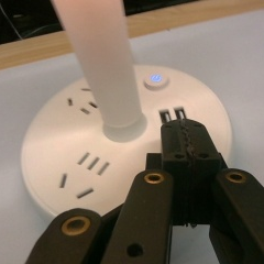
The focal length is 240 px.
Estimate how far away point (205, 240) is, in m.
0.120
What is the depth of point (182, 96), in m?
0.145
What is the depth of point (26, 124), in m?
0.182
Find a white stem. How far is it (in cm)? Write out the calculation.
Location: (100, 60)
Opposite edges: (82, 67), (129, 46)
Apparent size = sqrt((129 - 82)**2 + (67 - 46)**2) = 51 px
Actual size ~ 2.1 cm
Depth = focal length * actual size / apparent size = 240 * 2.1 / 51 = 9.9 cm
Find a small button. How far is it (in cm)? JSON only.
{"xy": [155, 81], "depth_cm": 15.3}
